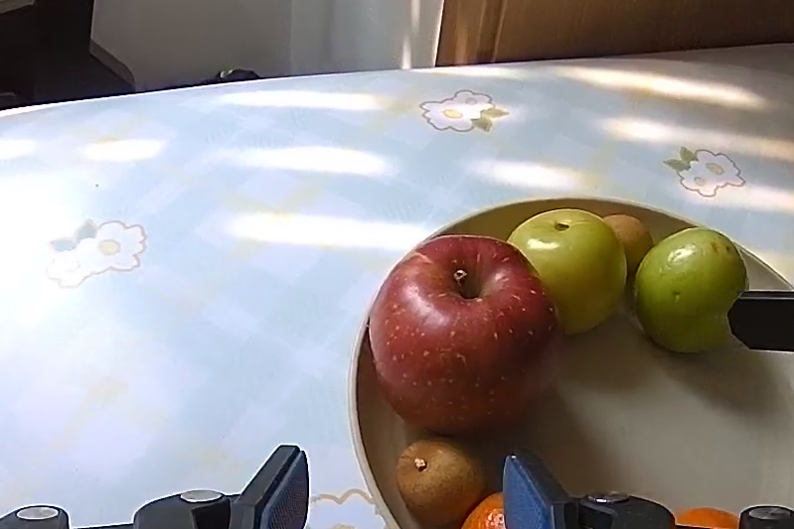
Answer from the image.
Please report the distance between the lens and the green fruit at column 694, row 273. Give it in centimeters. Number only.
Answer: 25.5
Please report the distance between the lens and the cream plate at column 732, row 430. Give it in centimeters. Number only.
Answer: 26.0
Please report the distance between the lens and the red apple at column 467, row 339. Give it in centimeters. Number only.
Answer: 21.0
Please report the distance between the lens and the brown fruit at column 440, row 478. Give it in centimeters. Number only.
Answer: 21.1
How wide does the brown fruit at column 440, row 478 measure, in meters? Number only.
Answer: 0.027
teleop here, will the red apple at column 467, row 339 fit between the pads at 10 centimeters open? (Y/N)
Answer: Y.
